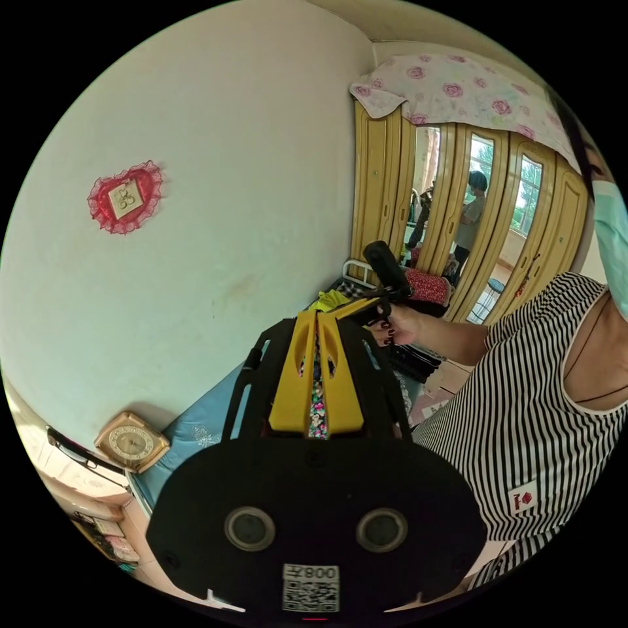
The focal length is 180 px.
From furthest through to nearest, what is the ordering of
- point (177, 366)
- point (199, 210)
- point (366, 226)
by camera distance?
point (366, 226)
point (177, 366)
point (199, 210)

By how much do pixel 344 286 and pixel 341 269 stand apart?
0.31m

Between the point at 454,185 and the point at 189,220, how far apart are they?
229.2 cm

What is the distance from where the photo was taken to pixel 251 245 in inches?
49.08

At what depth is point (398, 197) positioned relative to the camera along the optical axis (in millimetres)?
1698

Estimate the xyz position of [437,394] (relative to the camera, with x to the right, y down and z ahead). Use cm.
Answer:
(161.5, 100.4, 202.9)

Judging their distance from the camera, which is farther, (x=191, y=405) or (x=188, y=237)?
(x=191, y=405)

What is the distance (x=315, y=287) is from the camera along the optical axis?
2.13 m

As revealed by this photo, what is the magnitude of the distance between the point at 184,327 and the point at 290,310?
42.15 inches

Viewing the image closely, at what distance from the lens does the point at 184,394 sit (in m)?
1.24

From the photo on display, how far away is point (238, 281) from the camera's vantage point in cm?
129.3

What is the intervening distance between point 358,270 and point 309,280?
0.85m

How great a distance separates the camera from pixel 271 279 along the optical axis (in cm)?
154.1

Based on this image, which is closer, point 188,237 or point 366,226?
point 188,237

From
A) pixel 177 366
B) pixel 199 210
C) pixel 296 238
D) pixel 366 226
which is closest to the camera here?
pixel 199 210

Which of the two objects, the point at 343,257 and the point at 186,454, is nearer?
the point at 186,454

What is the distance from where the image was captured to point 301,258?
1.74m

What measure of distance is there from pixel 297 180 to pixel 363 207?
1049 mm

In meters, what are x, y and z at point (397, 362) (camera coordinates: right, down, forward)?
(0.720, 0.383, 1.522)

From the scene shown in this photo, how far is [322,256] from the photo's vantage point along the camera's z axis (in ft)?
6.57

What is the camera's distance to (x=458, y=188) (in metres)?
1.21

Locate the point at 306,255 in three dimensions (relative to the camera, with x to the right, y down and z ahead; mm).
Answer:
(-103, -643, 1771)

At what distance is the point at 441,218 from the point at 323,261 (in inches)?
55.76
